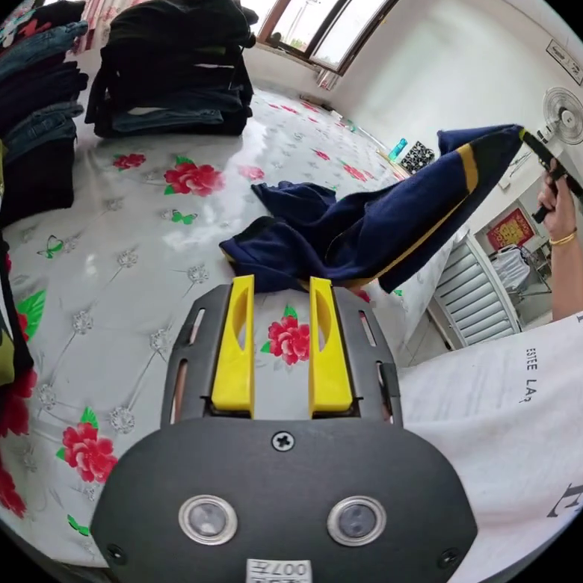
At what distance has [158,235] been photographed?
27.6 centimetres

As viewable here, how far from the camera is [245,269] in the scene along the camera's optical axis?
11.63 inches

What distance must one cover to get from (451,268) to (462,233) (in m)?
0.33

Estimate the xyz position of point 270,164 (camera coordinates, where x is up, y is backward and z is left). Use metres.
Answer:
(0.351, -0.516, 0.059)

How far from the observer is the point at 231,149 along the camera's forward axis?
48.1 cm

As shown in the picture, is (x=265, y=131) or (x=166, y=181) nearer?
(x=166, y=181)

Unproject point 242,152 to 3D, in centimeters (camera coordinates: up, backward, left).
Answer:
(38.6, -49.5, 13.6)

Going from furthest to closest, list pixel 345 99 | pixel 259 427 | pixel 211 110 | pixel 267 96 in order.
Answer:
pixel 345 99 → pixel 267 96 → pixel 211 110 → pixel 259 427

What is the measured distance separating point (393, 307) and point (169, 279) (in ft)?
1.40

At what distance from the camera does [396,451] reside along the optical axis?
4.5cm

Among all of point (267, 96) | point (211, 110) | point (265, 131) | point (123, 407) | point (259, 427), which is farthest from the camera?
point (267, 96)

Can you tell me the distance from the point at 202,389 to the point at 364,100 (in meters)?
2.38

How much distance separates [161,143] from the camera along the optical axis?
380 millimetres

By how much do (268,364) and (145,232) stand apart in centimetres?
26.7

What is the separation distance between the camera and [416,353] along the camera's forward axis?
65.90 inches

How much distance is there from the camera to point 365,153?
1115 millimetres

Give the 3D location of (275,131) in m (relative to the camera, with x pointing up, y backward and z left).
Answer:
(0.635, -0.683, 0.062)

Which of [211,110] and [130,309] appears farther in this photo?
[211,110]

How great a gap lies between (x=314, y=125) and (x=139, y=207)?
1153 millimetres

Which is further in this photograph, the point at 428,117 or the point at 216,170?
the point at 428,117

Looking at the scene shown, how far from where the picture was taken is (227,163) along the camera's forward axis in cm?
44.0

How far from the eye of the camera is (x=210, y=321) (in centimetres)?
8.7

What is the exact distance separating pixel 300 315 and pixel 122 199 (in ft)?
1.20
